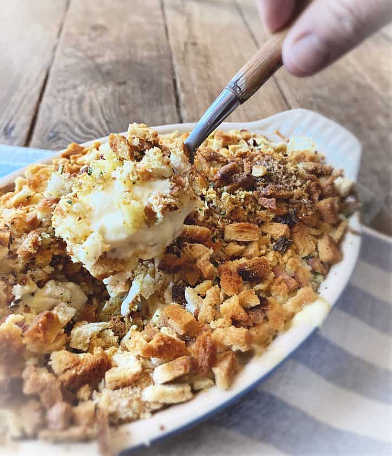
the golden brown crumb at x=225, y=370 real width: 1.0 cm
breadth of the wooden spoon handle at x=258, y=67: 1.3 cm
the breadcrumb piece at x=79, y=367 grasp width: 1.4 cm
max dimension of the breadcrumb piece at x=79, y=367: 2.5 cm
the wooden spoon handle at x=258, y=67 z-depth: 29.4 cm
